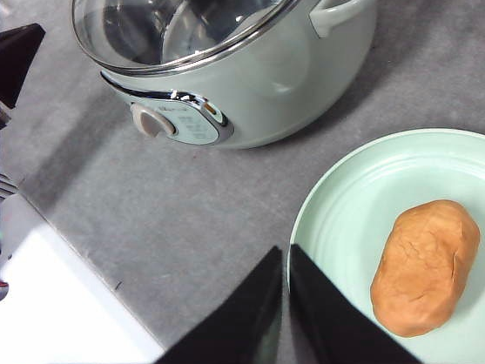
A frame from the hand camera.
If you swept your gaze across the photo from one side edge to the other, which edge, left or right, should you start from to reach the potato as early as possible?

right

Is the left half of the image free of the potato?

yes

